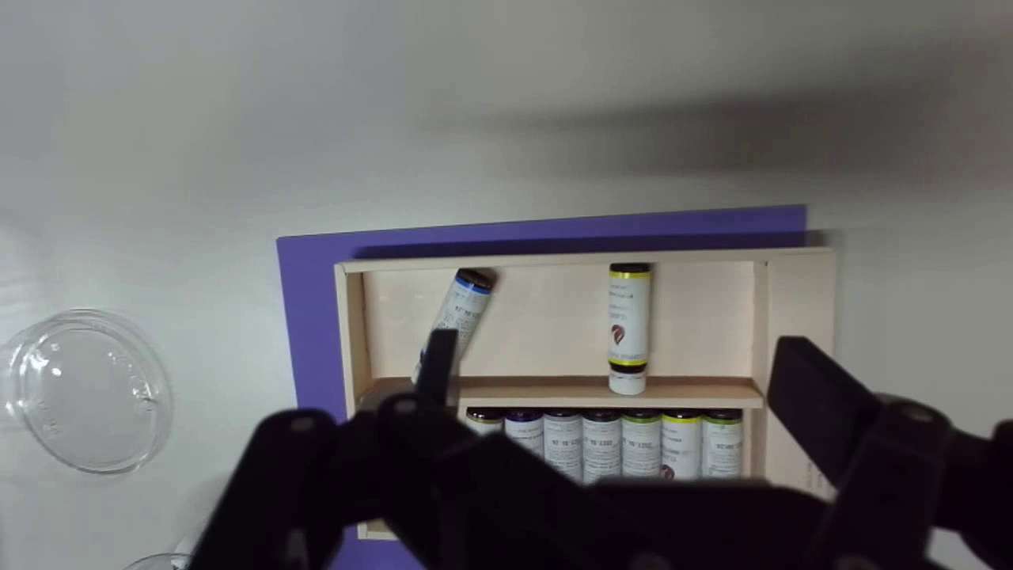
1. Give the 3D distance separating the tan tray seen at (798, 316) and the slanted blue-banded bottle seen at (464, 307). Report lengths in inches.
~7.5 inches
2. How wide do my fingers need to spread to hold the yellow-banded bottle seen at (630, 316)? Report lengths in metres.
~0.023 metres
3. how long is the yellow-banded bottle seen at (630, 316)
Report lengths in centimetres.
~7.9 centimetres
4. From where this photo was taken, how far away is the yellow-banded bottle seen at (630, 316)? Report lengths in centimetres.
~33.7 centimetres
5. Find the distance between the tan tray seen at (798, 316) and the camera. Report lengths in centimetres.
~32.6 centimetres
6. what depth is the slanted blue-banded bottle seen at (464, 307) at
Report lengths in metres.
~0.344 metres
